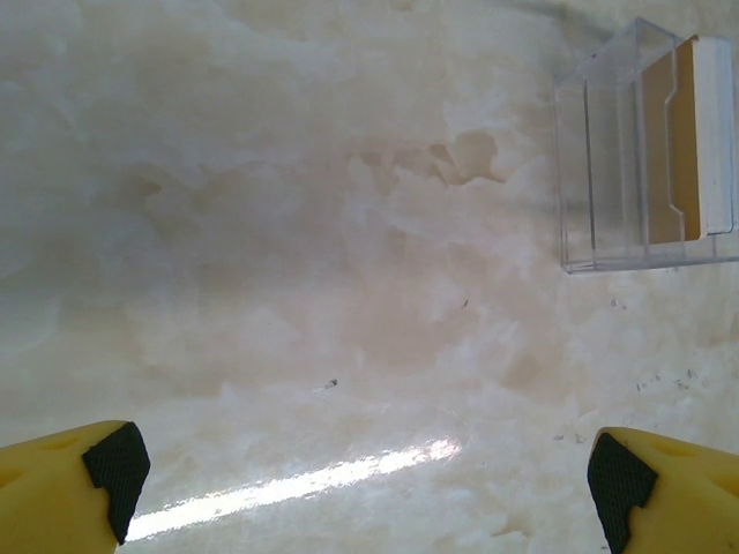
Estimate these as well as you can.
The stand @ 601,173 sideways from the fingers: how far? right by 0.137 m
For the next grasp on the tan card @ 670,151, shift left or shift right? right
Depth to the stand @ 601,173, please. 0.262 m
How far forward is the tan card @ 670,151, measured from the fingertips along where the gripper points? 0.143 m
